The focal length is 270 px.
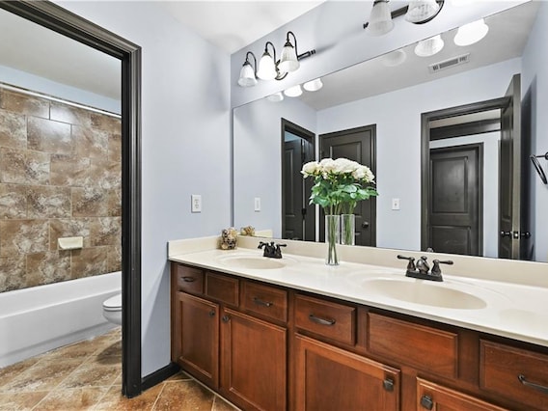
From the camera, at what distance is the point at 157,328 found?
5.89 feet

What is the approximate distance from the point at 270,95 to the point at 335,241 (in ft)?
4.06

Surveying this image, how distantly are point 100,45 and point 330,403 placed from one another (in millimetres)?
2135

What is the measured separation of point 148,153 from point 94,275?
75.4 inches

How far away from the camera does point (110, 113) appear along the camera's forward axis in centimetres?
306

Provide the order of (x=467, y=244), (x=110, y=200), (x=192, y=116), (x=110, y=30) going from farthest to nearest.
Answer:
(x=110, y=200), (x=192, y=116), (x=110, y=30), (x=467, y=244)

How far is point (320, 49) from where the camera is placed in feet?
5.84

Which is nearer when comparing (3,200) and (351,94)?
(351,94)

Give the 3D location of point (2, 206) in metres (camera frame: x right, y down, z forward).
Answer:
(-2.30, 0.01, 2.34)

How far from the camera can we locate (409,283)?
1.20m

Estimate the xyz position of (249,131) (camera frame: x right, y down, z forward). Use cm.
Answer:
(-20, -61, 225)

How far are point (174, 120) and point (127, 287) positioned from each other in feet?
3.68

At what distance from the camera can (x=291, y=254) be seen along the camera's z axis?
75.4 inches

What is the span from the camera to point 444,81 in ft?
4.53

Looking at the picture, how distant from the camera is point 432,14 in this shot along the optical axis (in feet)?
4.22

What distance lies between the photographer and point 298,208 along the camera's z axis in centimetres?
196

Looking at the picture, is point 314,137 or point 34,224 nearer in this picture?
point 314,137

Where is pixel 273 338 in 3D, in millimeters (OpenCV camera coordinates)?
(-1, 617, 1265)

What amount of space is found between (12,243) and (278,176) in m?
2.38

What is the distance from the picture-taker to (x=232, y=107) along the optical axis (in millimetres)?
2298

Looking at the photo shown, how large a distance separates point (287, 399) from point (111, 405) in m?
1.07

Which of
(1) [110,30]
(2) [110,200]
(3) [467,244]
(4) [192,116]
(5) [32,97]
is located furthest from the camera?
(2) [110,200]

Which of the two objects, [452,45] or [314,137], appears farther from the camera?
[314,137]
